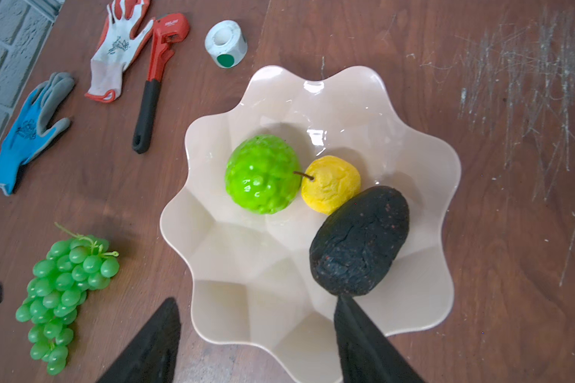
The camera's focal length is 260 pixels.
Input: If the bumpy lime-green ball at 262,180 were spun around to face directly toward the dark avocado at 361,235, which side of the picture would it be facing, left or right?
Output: right
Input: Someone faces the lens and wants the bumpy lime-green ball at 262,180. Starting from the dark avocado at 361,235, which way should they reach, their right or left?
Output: right
